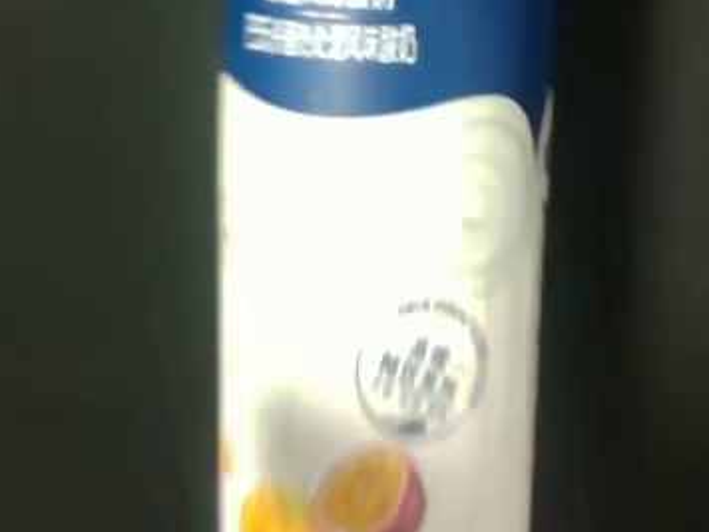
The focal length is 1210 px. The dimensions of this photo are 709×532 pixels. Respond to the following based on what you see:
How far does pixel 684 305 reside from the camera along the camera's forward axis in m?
0.223

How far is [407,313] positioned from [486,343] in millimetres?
13

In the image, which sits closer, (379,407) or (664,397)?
(379,407)

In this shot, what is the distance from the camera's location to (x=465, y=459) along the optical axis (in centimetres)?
17.8

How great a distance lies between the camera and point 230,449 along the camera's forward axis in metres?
0.190

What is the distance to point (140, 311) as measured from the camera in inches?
8.91

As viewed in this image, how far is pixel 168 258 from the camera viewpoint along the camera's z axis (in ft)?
0.732

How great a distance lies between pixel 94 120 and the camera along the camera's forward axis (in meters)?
0.216

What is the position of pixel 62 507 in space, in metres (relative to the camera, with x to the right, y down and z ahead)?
(-0.057, 0.047, 0.238)

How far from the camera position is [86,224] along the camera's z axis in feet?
0.727

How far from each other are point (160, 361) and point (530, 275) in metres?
0.082

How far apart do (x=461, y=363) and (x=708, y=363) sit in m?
0.072

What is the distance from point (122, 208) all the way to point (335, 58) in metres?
0.075

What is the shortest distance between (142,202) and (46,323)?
0.031 meters

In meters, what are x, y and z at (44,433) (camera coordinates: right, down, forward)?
(-0.060, 0.032, 0.234)

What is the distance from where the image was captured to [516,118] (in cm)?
16.6

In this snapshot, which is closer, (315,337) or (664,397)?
(315,337)

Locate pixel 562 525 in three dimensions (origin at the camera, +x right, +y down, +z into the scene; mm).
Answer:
(39, 48, 236)

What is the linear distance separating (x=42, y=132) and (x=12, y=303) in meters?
0.034

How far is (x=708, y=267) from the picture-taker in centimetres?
22.1
